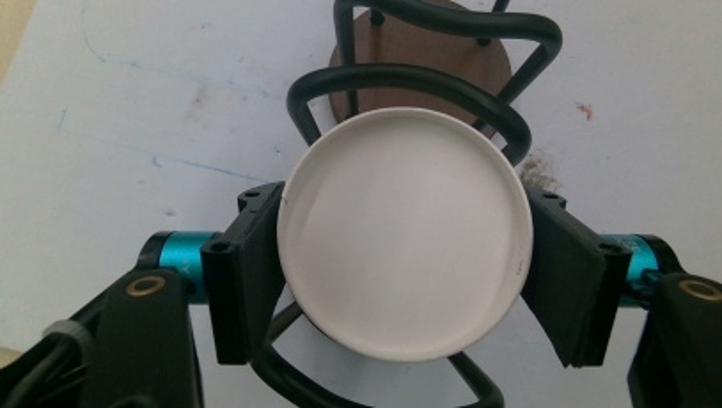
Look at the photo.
What's the distance between the spot at pixel (41, 238) and the spot at pixel (38, 149) in millimeters? A rough figure will do. Leave out the unit.
Answer: 55
what depth is the spot at pixel (38, 149) at
In millimeters, please. A rough figure will do. Leave out the unit.
Answer: 235
What's the camera's distance to the spot at pixel (703, 194) in millimeters? A rough figure will do. Leave out the unit.
Answer: 219
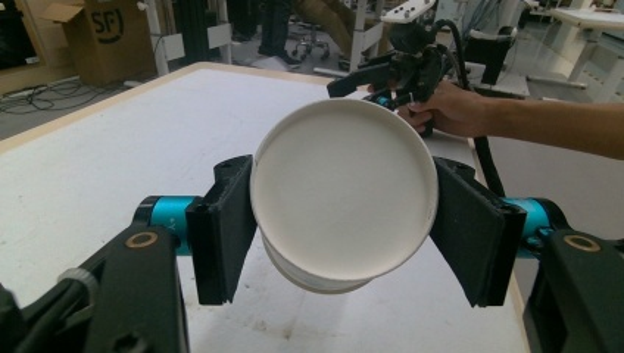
What's the distance between the spot at pixel (349, 19) and the spot at pixel (89, 21) in millimeters? A rough figure will do. Leave out the unit.
Answer: 2018
what depth is the spot at pixel (445, 330) at
In millimeters, please. A rough figure will do. Leave out the unit.
Answer: 203
What's the camera's distance to the spot at pixel (580, 83) in millimeters? A rough figure will do. Leave out the unit.
Answer: 2872
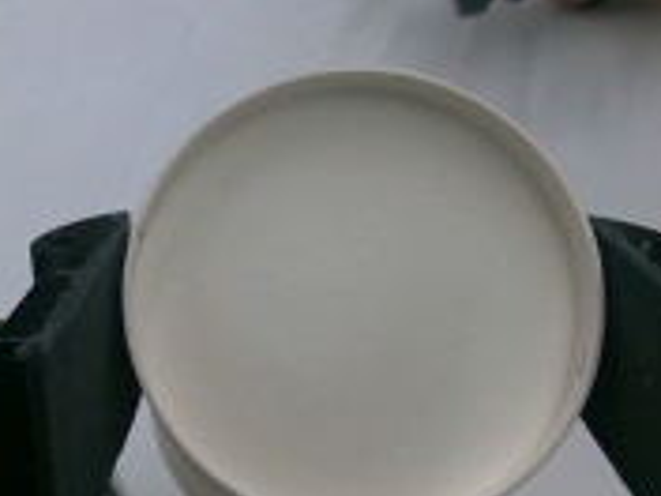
What's the distance between the spot at pixel (505, 92) and the spot at pixel (343, 377) in millimeters? A rough figure will do. Leave out the unit.
Answer: 402
what depth is the spot at pixel (452, 246) at
In millimeters, please. A rough figure will do. Leave out the unit.
Answer: 100
What's the camera's distance to the spot at pixel (647, 358) in millimeters? A rough figure will do. Leave out the unit.
Answer: 91
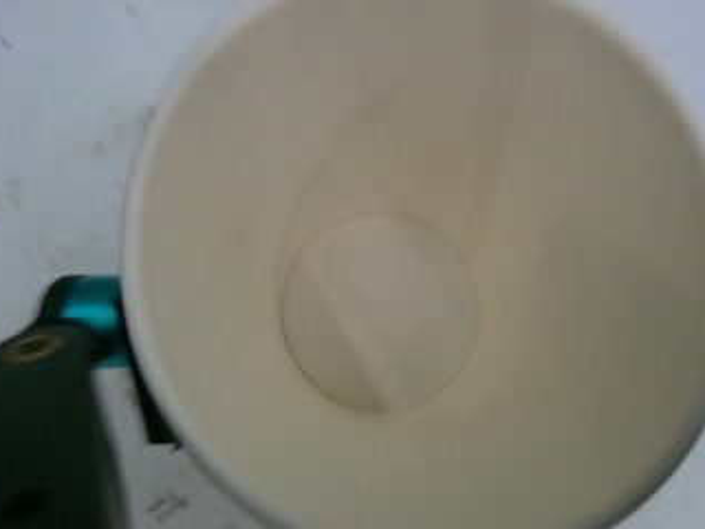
What's the distance between the spot at pixel (305, 267) and the spot at pixel (93, 457) in millimeters? A rough figure will do. Leave out the unit.
Answer: 70
what depth is the spot at pixel (651, 272) at
In millimeters, please. A rough figure will do. Leave out the unit.
Answer: 78
What's the camera's distance to the spot at pixel (93, 457) in millimeters? A rough figure will do. Leave out the unit.
Answer: 48
